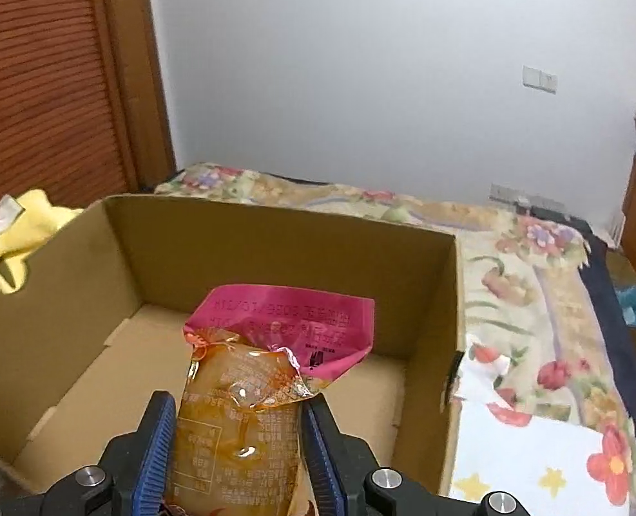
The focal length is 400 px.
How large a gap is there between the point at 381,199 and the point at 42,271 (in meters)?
1.08

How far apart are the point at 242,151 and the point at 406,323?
1.99 metres

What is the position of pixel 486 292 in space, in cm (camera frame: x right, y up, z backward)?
(40.4, -7.1, -88.4)

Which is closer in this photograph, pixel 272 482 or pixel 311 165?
pixel 272 482

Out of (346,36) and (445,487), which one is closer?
(445,487)

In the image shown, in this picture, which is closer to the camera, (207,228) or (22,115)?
(207,228)

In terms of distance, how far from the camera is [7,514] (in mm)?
49

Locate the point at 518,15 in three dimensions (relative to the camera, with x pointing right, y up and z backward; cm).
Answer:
(94.8, 107.7, -136.2)

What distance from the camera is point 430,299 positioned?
0.28 metres

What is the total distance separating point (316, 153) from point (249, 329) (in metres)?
2.00

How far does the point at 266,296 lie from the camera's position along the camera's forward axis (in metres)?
0.12

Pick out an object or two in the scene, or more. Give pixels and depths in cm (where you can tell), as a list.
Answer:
- cardboard box (431,324)
- pink packet (247,440): 9.5 cm

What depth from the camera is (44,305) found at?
262 mm

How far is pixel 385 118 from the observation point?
1.83m

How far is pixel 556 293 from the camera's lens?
2.918 feet

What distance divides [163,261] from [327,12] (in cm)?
171.4

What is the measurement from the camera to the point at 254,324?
0.384 feet

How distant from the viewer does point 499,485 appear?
0.23 meters
